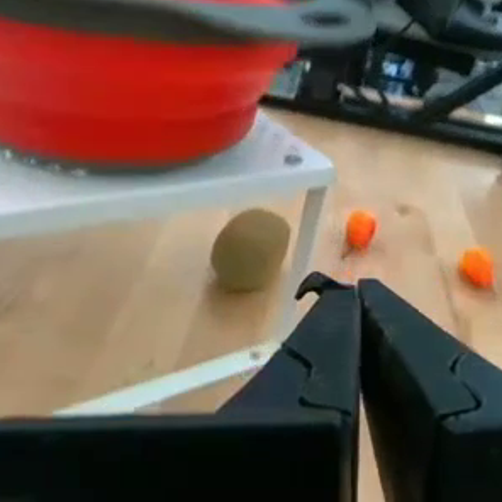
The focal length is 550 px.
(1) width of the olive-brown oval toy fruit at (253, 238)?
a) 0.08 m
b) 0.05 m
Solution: b
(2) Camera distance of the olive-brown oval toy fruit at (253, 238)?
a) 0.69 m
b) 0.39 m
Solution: b
